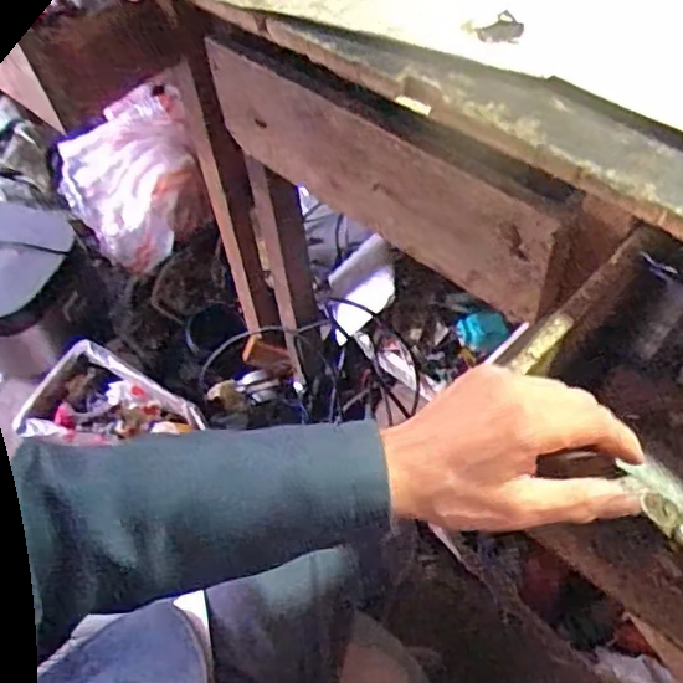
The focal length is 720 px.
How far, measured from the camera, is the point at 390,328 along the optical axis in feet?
3.275

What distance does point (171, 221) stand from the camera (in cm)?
123.2

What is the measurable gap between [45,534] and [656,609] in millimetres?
369

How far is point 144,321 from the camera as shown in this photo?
1.251 metres

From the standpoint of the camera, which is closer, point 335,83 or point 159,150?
point 335,83

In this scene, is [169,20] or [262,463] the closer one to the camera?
[262,463]

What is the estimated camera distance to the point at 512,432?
372 mm

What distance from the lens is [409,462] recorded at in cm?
39.8

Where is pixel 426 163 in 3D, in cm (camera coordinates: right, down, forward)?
(6.7, -14.0, 56.3)

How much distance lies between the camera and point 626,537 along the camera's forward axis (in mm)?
430

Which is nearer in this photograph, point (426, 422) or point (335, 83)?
point (426, 422)

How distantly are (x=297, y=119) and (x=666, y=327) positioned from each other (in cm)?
35.4

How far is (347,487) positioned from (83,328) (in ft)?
3.306

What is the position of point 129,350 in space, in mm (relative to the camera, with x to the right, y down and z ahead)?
(-374, 16, 1266)

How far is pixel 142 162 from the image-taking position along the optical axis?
3.898 feet

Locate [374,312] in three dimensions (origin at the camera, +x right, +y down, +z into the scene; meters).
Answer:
(0.044, -0.039, 0.951)

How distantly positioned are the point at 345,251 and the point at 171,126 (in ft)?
1.308

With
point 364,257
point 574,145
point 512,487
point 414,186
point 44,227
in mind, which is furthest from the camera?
point 44,227

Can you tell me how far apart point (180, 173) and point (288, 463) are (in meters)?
0.896

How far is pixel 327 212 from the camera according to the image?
3.668ft

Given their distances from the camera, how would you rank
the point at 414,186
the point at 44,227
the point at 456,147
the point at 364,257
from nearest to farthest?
the point at 456,147 < the point at 414,186 < the point at 364,257 < the point at 44,227

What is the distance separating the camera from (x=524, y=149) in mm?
471

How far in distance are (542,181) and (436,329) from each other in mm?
469
